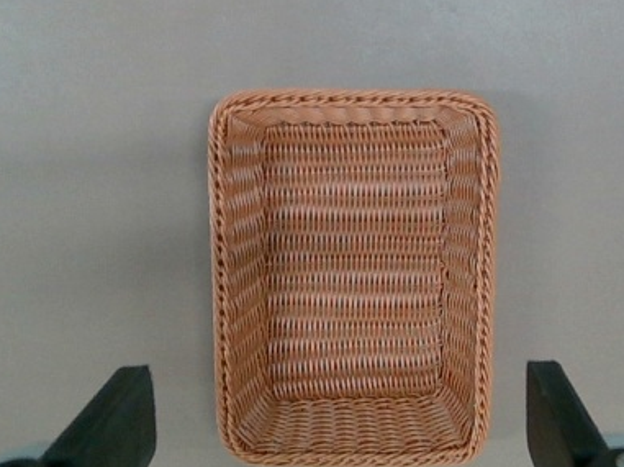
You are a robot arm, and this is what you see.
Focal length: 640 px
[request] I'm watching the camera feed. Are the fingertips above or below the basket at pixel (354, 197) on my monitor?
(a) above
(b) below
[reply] b
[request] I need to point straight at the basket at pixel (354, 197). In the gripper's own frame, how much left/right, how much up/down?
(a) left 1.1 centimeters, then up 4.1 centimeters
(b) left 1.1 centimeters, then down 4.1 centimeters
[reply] b
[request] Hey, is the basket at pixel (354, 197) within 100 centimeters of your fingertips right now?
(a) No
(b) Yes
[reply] b
